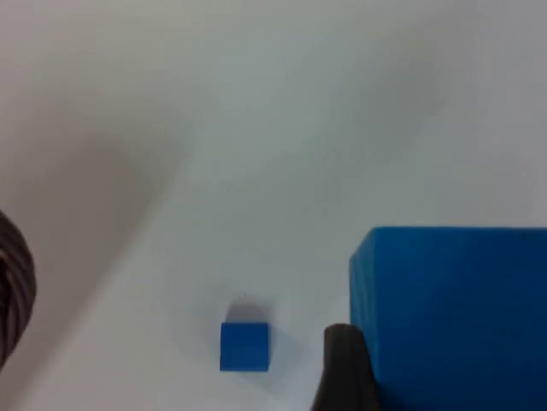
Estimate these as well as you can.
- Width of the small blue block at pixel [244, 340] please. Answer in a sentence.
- Side to side, the width of the small blue block at pixel [244, 340] is about 1.1 in.
